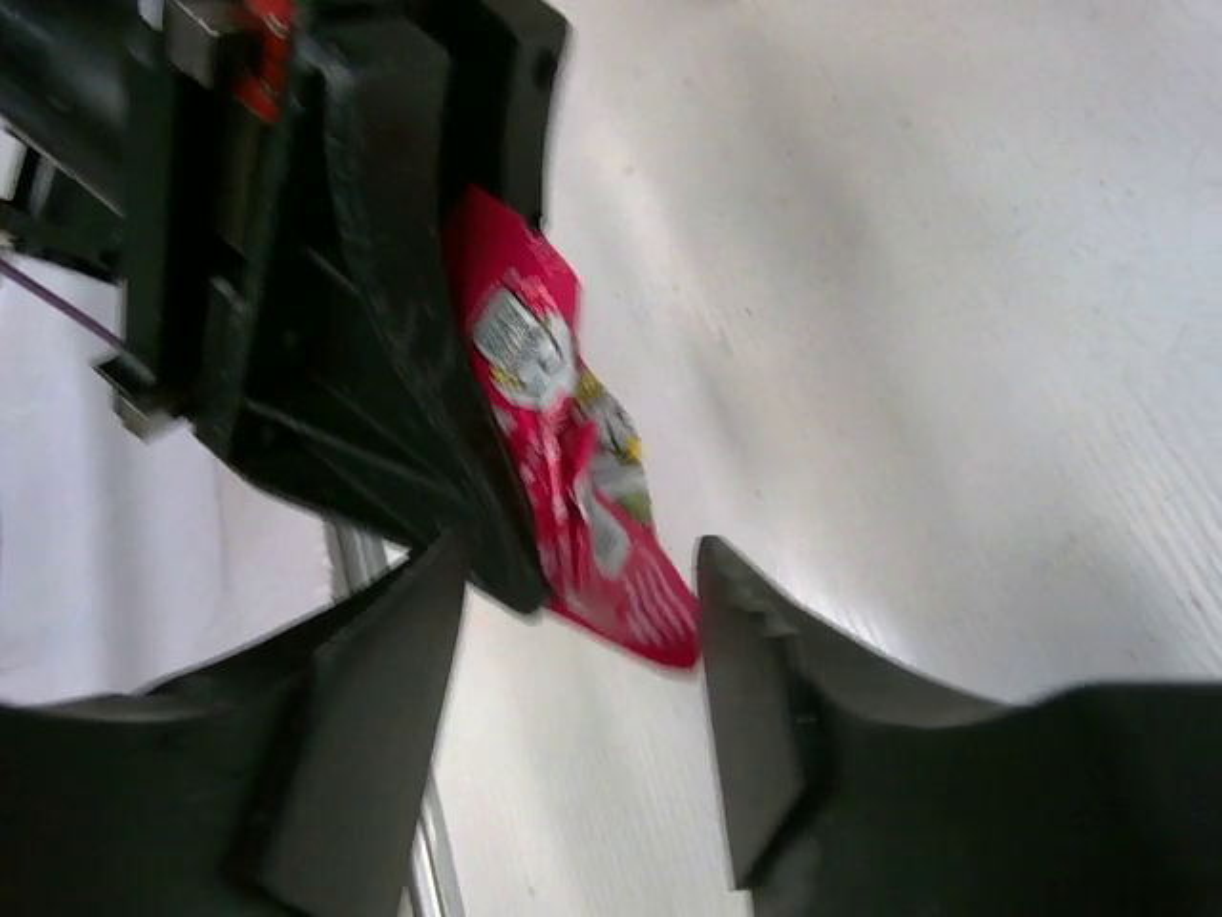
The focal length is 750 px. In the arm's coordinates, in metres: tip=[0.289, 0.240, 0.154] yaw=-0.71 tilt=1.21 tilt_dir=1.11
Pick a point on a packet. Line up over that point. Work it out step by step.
Packet: at (569, 438)
Spot straight below the gripper: (629, 563)
Gap right in the image ~ -0.004 m
Gap up in the image ~ 0.026 m
Image right, in the arm's axes = (cos(yaw), sin(yaw)) = (cos(-0.71), sin(-0.71)) = (0.758, -0.652)
Image up, in the arm's axes = (-sin(yaw), cos(yaw)) = (0.652, 0.758)
Move = gap right * image right + gap up * image up = -0.004 * (0.758, -0.652) + 0.026 * (0.652, 0.758) = (0.014, 0.022) m
Target = tip + move = (0.289, 0.240) + (0.014, 0.022) = (0.303, 0.262) m
Length of the move = sqrt(0.014**2 + 0.022**2) = 0.026 m
Lined up before the move (within 0.02 m)? 0.026 >= 0.02, so no
